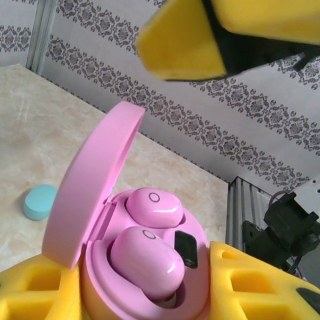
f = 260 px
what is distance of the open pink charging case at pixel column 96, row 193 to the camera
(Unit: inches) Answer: 2.5 in
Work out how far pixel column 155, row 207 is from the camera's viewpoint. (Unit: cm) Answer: 8.9 cm
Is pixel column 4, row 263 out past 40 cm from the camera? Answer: Nope
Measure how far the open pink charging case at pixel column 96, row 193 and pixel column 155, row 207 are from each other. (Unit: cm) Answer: 3.1 cm
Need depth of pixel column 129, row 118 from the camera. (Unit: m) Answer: 0.077 m
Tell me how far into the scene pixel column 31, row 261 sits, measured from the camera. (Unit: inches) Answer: 2.7 in
